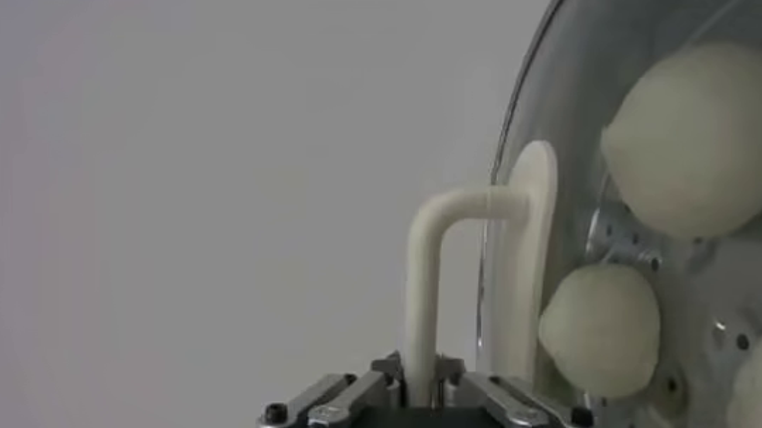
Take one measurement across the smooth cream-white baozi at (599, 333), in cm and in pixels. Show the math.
True size ≈ 6.9 cm
Opposite edges: (599, 266), (599, 394)
Size in the image = 394 - 266 = 128 px
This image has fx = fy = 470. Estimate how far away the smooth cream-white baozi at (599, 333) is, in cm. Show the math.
Distance = focal length × true size / size in the image = 470 × 6.9 / 128 = 25.3 cm
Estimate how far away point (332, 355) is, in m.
0.534
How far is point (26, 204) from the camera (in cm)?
48.0
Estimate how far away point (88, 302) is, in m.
0.501
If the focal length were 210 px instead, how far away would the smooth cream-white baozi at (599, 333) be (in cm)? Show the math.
Distance = focal length × true size / size in the image = 210 × 6.9 / 128 = 11.3 cm
